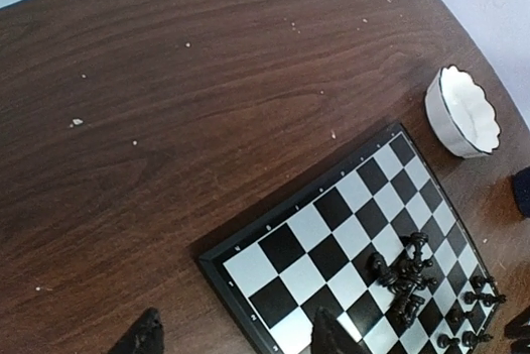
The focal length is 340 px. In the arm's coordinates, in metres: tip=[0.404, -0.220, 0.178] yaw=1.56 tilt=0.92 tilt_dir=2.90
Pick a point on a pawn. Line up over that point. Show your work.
Pawn: pixel (445, 341)
Going straight down, the gripper lands at: (177, 313)
Gap right in the picture ≈ 0.268 m
Gap up in the picture ≈ -0.051 m
Picture right, in the arm's axes = (cos(yaw), sin(yaw)) = (cos(1.56), sin(1.56)) = (0.011, 1.000)
Picture up, in the arm's axes = (-sin(yaw), cos(yaw)) = (-1.000, 0.011)
Move = gap right · picture right + gap up · picture up = 0.268 · (0.011, 1.000) + (-0.051) · (-1.000, 0.011) = (0.054, 0.267) m
New position = tip + move = (0.404, -0.220) + (0.054, 0.267) = (0.458, 0.047) m
Length of the move = √(0.054² + 0.267²) = 0.272 m
Lined up to begin with (within 0.02 m)? 0.272 ≥ 0.02, so no
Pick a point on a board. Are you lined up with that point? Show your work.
Board: pixel (298, 260)
Going straight down, the gripper lands at: (177, 313)
Gap right in the picture ≈ 0.095 m
Gap up in the picture ≈ 0.043 m
Picture right, in the arm's axes = (cos(yaw), sin(yaw)) = (cos(1.56), sin(1.56)) = (0.011, 1.000)
Picture up, in the arm's axes = (-sin(yaw), cos(yaw)) = (-1.000, 0.011)
Move = gap right · picture right + gap up · picture up = 0.095 · (0.011, 1.000) + 0.043 · (-1.000, 0.011) = (-0.042, 0.095) m
New position = tip + move = (0.404, -0.220) + (-0.042, 0.095) = (0.362, -0.125) m
Length of the move = √((-0.042)² + 0.095²) = 0.104 m
Lined up (within 0.02 m)? 0.104 ≥ 0.02, so no
